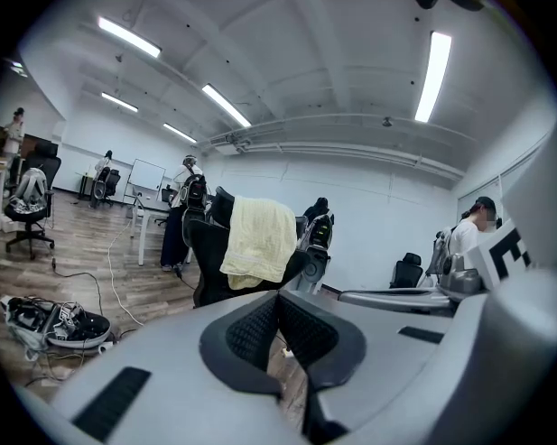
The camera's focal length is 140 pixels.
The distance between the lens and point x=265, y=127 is 3151 mm.
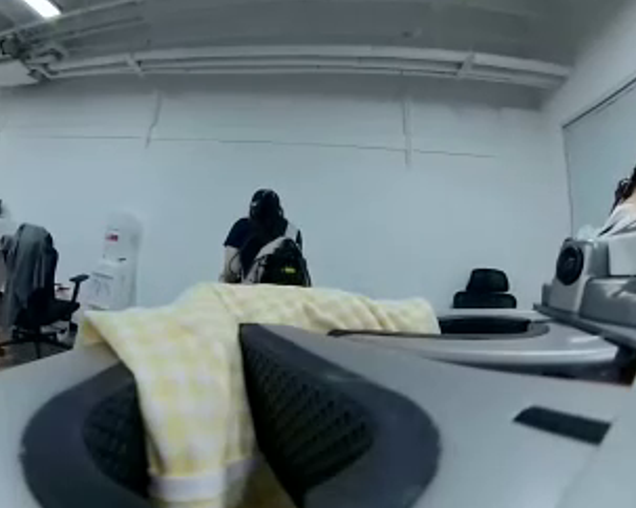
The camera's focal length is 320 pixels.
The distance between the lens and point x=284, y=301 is 134 mm.
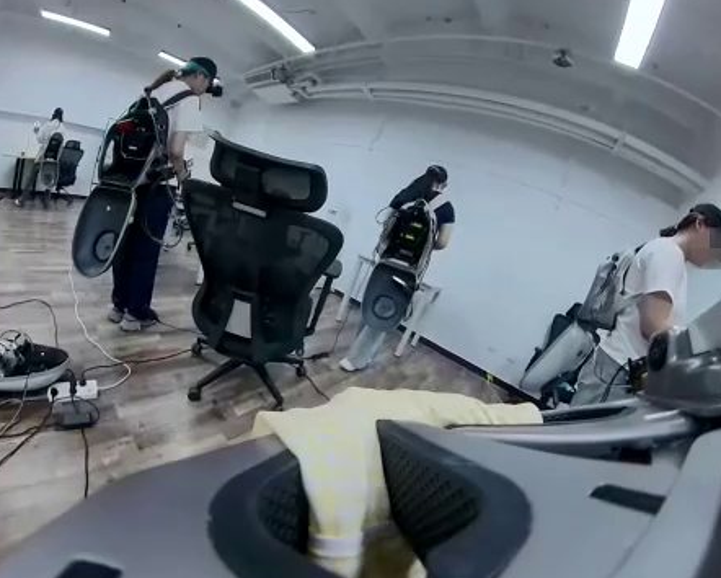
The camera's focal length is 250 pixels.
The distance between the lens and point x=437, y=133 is 2687 mm.
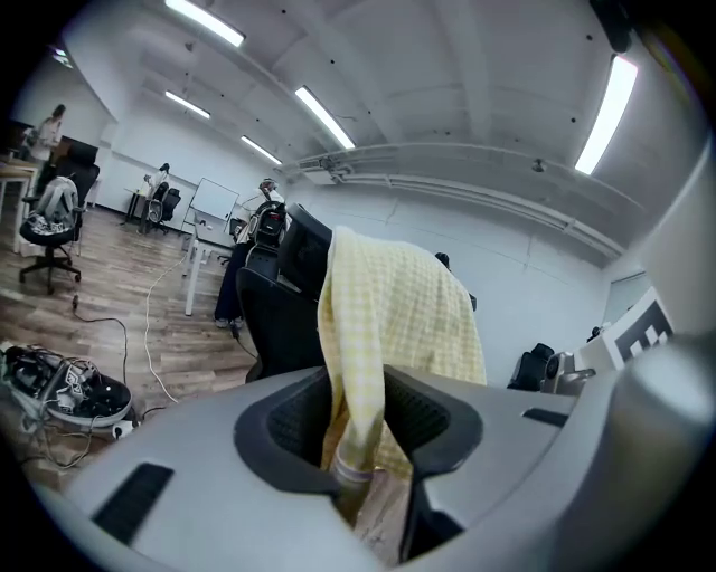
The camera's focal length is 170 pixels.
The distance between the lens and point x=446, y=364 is 125 mm.
